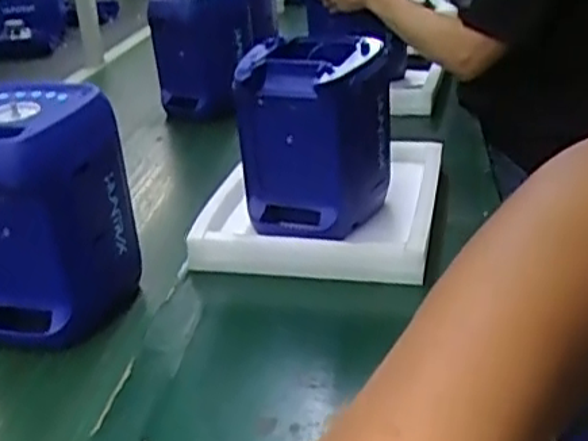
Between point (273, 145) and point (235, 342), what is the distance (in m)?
0.254

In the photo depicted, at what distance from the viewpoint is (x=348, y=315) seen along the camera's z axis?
2.888ft

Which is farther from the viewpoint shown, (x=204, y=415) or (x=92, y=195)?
(x=92, y=195)

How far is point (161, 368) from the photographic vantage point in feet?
2.468

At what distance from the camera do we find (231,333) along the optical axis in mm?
849

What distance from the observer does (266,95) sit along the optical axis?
92.6 cm

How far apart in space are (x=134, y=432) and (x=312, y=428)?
16.1 centimetres

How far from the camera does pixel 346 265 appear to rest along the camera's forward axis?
0.906 meters

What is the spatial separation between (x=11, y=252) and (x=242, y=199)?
12.04 inches

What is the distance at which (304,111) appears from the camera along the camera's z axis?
0.894 m

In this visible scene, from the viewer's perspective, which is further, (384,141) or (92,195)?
(384,141)

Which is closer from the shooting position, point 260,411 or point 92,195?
point 260,411

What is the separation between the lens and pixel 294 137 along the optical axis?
0.921 metres

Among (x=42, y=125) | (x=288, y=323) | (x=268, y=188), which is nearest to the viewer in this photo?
(x=42, y=125)

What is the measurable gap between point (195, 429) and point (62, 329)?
0.213 meters

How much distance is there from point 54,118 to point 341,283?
0.369 m

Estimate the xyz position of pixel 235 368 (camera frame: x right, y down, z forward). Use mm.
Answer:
(-59, 151, 771)

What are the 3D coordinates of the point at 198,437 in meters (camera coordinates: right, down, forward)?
(-0.085, 0.192, 0.668)

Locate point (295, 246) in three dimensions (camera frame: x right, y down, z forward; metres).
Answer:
(0.002, 0.032, 0.907)

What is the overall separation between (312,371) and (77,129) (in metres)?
0.347

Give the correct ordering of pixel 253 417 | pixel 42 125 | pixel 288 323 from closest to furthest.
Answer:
pixel 253 417
pixel 42 125
pixel 288 323

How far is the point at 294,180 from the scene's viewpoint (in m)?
0.939

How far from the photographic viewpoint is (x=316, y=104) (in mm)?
876
